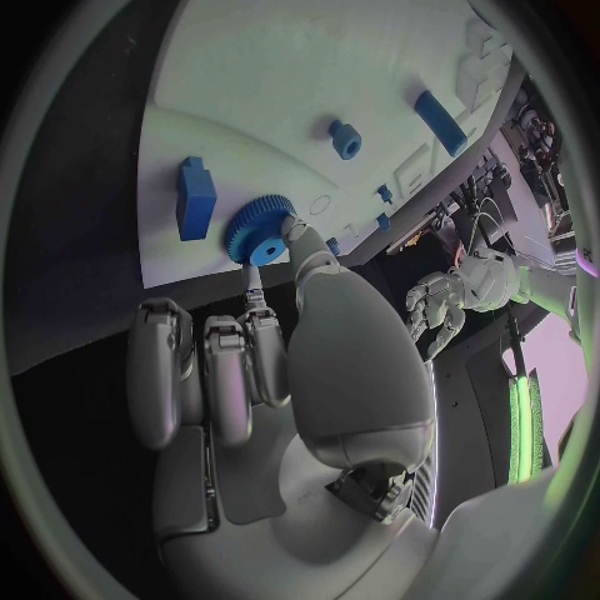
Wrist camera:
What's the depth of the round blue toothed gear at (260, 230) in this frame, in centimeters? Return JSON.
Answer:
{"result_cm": 11.4}
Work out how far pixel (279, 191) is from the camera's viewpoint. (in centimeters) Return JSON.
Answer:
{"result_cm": 11.2}
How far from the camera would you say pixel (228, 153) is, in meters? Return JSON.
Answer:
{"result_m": 0.067}
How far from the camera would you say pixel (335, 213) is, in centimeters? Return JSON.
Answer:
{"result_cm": 18.5}
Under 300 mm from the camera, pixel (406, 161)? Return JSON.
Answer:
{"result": true}
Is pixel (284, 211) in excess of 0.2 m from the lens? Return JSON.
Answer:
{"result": false}
